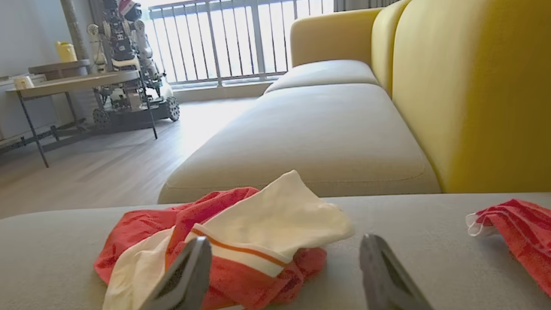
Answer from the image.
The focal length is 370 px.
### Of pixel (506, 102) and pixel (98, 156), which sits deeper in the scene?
pixel (98, 156)

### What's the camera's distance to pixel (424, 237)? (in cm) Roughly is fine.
37 centimeters

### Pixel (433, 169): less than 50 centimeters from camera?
no

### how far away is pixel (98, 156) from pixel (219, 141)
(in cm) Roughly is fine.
167 centimeters

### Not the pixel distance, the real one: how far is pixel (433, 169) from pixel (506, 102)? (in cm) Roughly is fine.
19 centimeters

